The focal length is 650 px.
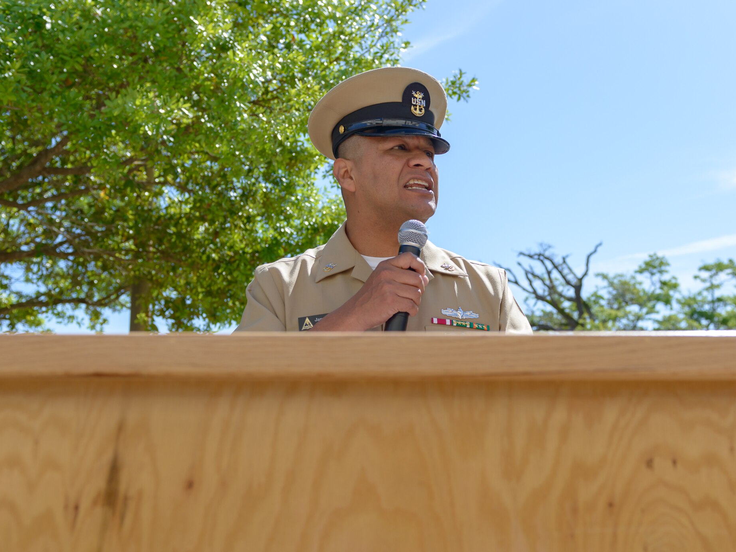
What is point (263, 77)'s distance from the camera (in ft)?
26.2

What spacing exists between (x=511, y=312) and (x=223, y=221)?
694 centimetres

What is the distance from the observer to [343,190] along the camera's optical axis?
329 cm

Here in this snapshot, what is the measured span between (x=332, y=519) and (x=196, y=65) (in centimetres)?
725

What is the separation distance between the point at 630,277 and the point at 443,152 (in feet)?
114

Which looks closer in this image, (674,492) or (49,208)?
(674,492)

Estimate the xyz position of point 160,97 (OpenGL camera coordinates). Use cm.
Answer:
(-229, 197, -718)

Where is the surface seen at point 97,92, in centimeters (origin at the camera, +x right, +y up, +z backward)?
(-332, 225, -800)

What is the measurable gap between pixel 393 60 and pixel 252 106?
8.10 feet

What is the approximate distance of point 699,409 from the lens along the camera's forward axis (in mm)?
1088

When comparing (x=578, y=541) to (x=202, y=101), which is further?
(x=202, y=101)

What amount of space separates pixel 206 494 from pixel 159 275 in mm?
9494

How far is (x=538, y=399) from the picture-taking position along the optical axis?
1.09 m

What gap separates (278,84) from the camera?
28.9 ft

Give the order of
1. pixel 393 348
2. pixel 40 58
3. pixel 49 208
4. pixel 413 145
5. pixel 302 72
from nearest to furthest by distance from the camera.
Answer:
pixel 393 348 → pixel 413 145 → pixel 40 58 → pixel 302 72 → pixel 49 208

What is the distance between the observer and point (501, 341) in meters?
1.05

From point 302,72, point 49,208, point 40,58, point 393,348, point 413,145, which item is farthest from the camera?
point 49,208

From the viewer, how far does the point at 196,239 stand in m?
9.68

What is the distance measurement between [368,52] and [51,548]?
930 cm

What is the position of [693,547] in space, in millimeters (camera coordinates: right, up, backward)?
(535, -446, -1056)

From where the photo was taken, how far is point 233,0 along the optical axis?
27.7 feet

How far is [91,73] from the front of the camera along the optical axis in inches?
295

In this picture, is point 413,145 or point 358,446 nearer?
point 358,446
